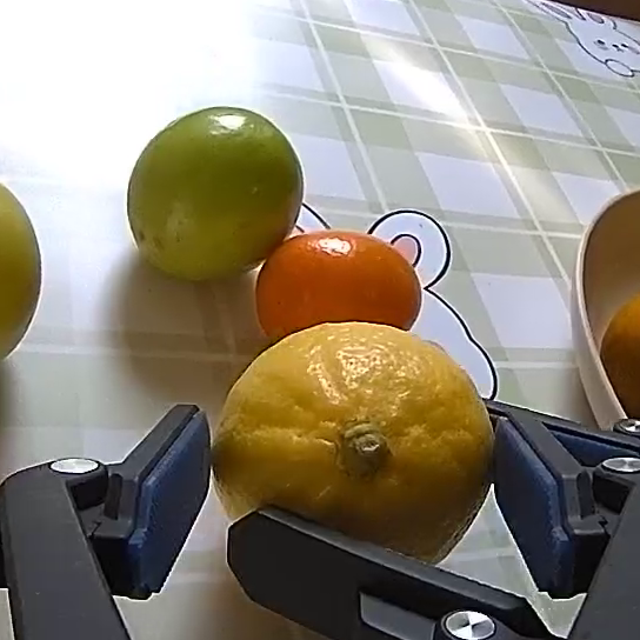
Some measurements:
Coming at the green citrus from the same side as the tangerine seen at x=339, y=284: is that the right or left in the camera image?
Right.
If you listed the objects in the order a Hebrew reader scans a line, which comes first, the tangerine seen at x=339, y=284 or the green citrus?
The tangerine.
